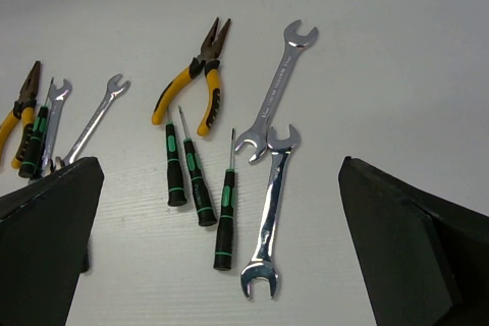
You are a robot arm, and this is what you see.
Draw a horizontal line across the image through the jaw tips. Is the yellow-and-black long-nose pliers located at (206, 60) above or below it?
above
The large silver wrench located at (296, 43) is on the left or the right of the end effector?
right
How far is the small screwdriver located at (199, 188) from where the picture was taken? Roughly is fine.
approx. 40 cm
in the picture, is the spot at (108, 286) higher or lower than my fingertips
lower
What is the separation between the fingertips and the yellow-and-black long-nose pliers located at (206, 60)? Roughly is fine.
approx. 34 cm
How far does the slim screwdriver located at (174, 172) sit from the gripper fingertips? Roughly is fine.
approx. 27 cm
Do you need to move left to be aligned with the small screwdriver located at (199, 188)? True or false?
true
